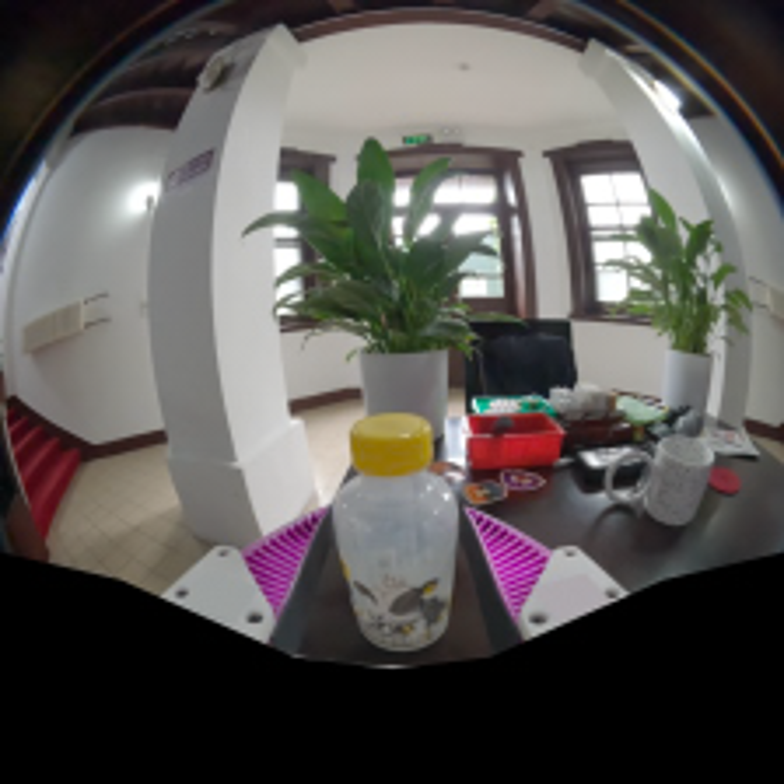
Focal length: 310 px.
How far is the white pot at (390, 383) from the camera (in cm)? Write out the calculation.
Physical span ≈ 14.0 cm
Opposite edges: (365, 393), (446, 393)
Apparent span = 446 - 365 = 81 px
Distance = focal length · physical span / apparent span = 310 · 14.0 / 81 = 53.6 cm
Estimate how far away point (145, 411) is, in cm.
228.8
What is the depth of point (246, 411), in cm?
112.7
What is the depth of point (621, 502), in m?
0.269
